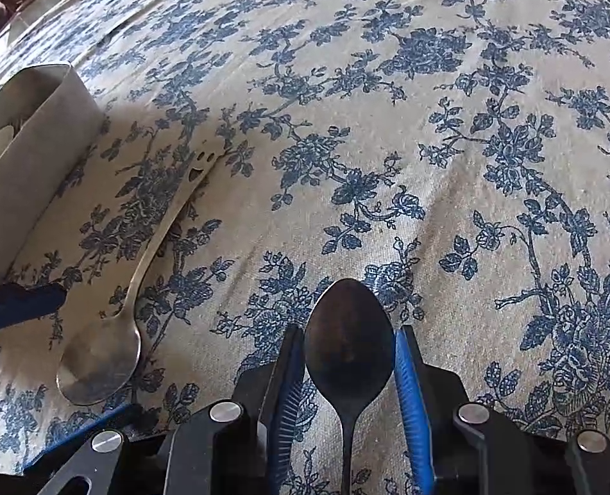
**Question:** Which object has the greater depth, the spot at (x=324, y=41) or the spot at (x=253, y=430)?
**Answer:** The spot at (x=324, y=41)

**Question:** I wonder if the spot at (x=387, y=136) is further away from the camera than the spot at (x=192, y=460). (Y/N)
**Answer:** Y

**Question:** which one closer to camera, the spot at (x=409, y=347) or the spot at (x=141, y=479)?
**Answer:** The spot at (x=141, y=479)

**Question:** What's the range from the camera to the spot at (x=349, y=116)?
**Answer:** 21.3 centimetres

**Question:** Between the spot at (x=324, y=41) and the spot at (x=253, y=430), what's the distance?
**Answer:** 25.9 centimetres

